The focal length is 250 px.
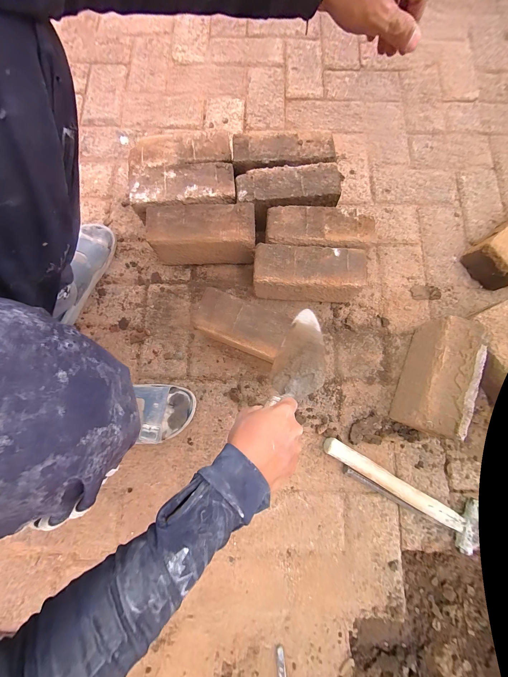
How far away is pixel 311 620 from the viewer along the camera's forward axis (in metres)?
0.457

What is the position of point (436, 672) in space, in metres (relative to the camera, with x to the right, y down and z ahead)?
(0.372, 0.682, 0.508)

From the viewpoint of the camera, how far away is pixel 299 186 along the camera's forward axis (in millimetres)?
502

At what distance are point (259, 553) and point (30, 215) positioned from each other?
0.639 meters

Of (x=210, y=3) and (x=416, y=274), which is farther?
(x=416, y=274)

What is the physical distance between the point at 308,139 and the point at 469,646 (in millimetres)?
1104

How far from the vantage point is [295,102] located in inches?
27.00

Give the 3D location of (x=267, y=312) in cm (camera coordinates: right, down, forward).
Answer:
(2.5, -4.6, 44.5)

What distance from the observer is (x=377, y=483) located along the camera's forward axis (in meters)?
0.476

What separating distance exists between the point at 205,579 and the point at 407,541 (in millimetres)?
393

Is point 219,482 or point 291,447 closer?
point 219,482

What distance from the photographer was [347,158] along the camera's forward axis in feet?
2.129

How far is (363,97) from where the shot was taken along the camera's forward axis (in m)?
0.691

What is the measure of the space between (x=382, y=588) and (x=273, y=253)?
2.156 ft

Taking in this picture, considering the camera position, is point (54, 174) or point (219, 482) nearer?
point (219, 482)

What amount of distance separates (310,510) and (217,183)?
2.209ft

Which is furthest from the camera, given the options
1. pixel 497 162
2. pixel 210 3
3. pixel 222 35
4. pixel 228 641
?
pixel 222 35

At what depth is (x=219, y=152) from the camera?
515 millimetres

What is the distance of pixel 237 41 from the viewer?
0.726 m

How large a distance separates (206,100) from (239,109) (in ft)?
0.326

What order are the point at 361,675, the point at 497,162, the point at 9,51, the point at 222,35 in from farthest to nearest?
the point at 222,35 > the point at 497,162 > the point at 361,675 > the point at 9,51

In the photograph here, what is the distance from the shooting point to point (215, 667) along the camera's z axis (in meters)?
0.452

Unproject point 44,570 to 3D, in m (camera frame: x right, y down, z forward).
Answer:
(-0.395, 0.437, 0.469)
